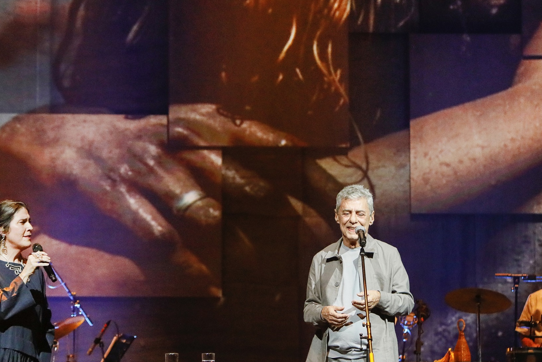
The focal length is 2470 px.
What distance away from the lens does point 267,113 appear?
17183mm

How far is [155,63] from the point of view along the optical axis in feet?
56.5

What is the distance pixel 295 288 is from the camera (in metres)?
17.1

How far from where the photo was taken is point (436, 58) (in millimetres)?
17412

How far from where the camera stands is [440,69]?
17397 millimetres

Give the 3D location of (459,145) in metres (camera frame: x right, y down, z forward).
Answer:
(1.31, -0.25, 17.29)

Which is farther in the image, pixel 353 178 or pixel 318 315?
pixel 353 178

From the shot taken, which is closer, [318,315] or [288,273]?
[318,315]

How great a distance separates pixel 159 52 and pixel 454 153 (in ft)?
7.12

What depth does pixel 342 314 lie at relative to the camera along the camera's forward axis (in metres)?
10.3

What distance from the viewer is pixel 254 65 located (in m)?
17.2

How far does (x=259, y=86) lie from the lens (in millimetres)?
17213

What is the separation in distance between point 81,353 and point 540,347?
397cm

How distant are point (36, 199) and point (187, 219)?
105 cm

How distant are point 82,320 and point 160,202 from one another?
109 inches

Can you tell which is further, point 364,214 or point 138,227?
point 138,227

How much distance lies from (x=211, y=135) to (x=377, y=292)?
7.02 m

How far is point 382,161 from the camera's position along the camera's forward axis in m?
17.3

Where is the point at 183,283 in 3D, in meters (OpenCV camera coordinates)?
(-0.60, 0.70, 16.97)

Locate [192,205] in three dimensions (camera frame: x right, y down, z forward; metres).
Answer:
(-0.54, 0.17, 17.07)

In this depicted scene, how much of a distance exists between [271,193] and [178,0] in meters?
1.50
